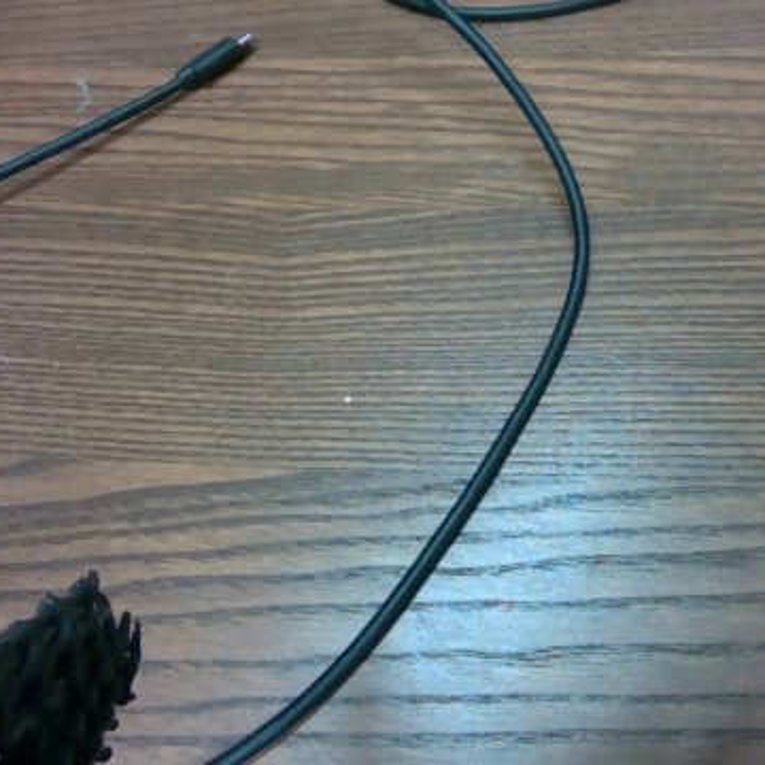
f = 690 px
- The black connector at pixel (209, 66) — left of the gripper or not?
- Yep.
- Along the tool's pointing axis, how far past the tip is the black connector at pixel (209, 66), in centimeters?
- About 21.3 centimeters.
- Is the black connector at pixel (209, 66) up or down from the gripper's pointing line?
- Up.
